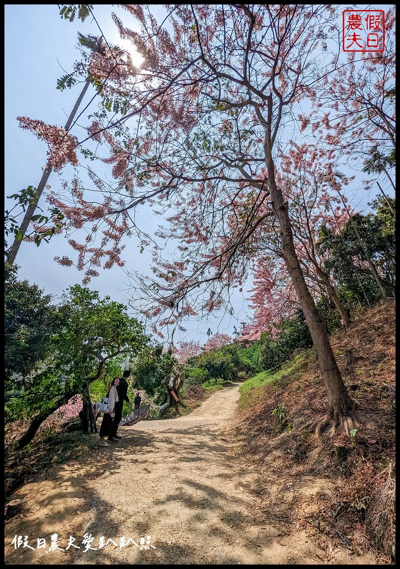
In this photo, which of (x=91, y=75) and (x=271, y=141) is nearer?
(x=91, y=75)

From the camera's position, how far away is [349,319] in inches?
344

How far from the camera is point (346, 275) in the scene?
9.05 m

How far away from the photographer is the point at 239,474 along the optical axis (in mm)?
3422

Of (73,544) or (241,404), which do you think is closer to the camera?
(73,544)

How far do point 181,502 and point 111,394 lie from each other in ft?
9.73

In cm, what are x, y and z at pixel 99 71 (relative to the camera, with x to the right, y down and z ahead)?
(-136, -289, 296)

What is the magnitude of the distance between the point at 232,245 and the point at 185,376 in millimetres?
12880

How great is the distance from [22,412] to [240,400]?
8.86 m

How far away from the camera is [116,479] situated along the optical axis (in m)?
3.30

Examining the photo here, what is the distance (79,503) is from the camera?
2.68 m

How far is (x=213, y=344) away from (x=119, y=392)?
717 inches

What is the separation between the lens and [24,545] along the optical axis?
6.91 ft

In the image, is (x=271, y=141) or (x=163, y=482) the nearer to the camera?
(x=163, y=482)

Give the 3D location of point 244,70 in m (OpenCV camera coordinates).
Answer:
(0.80, -3.84, 3.92)

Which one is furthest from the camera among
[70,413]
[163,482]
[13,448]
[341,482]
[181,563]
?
[70,413]

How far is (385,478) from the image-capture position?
208 cm

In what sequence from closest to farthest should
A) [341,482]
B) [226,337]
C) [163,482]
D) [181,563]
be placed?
[181,563] → [341,482] → [163,482] → [226,337]

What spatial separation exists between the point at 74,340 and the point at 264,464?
15.3 ft

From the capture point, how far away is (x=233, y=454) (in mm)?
4410

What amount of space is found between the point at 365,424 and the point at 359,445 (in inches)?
16.1

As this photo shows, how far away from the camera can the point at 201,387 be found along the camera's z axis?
16.4 m

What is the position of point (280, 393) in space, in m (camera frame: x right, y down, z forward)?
(2.39, 3.22, 6.43)
